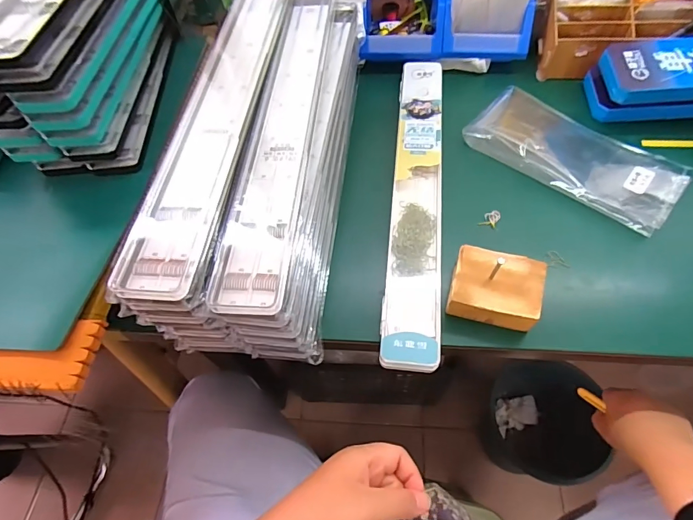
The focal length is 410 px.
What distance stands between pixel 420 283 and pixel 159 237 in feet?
0.829

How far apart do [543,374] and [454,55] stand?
2.391 feet

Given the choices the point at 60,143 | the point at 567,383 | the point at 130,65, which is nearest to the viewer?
the point at 60,143

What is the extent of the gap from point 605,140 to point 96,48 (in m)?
0.600

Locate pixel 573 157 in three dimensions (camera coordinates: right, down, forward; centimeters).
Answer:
(28.2, -12.6, 50.2)

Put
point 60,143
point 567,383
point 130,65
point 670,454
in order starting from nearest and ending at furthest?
1. point 670,454
2. point 60,143
3. point 130,65
4. point 567,383

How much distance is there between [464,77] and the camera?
2.026ft

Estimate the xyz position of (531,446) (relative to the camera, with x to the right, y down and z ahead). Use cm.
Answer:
(43.3, 43.7, 93.1)

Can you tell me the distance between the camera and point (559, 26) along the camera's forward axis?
553 millimetres

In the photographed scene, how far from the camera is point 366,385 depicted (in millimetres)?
943

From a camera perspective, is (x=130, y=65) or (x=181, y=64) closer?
(x=130, y=65)

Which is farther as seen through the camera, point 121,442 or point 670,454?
point 121,442

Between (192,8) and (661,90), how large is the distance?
621 mm

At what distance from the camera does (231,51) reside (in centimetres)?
44.8

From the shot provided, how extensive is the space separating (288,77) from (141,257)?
0.880ft

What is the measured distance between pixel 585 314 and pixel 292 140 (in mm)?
345

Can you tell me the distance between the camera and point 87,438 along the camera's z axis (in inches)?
40.26

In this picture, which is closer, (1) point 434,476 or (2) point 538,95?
(2) point 538,95

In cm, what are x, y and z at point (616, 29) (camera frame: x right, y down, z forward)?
(36.4, -30.9, 54.9)

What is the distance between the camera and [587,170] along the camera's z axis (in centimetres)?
48.3

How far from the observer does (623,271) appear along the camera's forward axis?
42.8 centimetres

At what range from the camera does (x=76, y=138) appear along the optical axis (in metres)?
0.430

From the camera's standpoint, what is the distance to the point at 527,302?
0.381m
